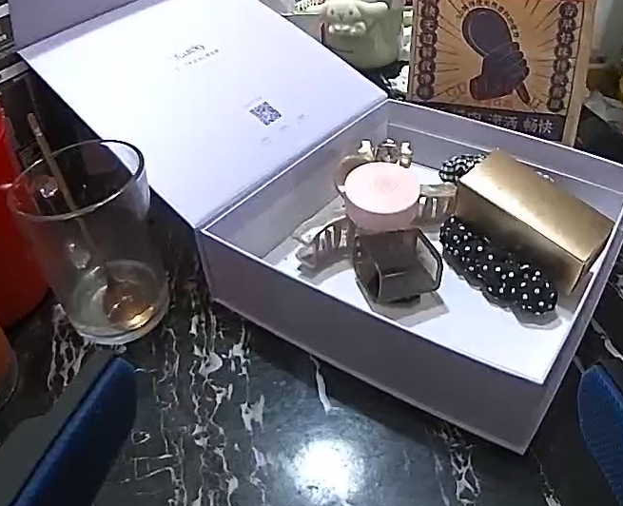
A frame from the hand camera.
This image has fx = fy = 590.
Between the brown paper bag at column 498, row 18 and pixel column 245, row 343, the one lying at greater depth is the brown paper bag at column 498, row 18.
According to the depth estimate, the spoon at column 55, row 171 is 348 mm from the camera.
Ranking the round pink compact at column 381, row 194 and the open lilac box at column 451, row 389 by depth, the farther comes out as the round pink compact.
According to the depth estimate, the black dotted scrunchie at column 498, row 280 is 358 mm from the camera.
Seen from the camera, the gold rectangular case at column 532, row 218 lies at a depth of 347 mm.
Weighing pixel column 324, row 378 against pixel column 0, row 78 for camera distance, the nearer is pixel column 324, row 378.
